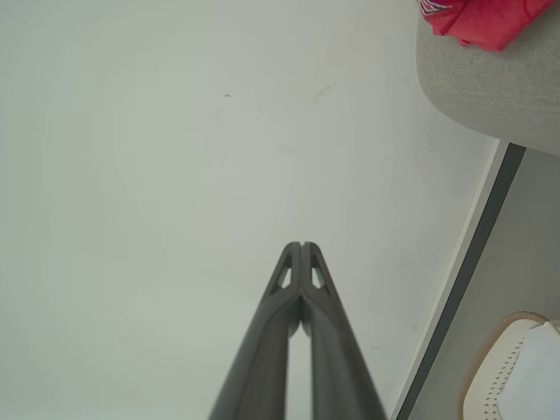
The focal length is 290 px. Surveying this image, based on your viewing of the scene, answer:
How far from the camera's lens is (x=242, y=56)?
49.6cm

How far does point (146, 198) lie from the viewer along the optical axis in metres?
0.593

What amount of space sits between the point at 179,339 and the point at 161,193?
405 mm

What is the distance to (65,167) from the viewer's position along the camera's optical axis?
569 millimetres

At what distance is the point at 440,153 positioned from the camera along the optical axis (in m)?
0.549

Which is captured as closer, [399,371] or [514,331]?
[514,331]

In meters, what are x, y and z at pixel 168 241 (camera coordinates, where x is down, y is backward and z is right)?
(0.069, -0.629, -0.243)

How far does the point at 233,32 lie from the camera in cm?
48.3

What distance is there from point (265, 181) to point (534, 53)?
0.450m

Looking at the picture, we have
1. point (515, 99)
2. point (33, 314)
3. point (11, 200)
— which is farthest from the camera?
point (33, 314)

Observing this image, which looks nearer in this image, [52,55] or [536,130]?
[536,130]

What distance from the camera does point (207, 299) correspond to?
689mm

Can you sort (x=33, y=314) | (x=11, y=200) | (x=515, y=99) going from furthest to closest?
(x=33, y=314)
(x=11, y=200)
(x=515, y=99)

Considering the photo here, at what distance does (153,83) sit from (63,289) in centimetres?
52.1

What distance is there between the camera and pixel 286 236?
2.033ft

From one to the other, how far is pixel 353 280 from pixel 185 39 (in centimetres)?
58.3

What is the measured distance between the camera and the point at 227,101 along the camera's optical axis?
0.523 metres

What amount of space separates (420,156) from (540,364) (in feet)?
1.345

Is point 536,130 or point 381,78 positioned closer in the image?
point 536,130

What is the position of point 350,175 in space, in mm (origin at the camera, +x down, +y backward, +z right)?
(-69, -569, 141)

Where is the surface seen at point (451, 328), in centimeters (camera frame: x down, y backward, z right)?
(32.3, -71.0, 46.8)

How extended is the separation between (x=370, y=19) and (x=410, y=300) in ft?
2.020

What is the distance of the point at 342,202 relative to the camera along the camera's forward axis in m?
0.591
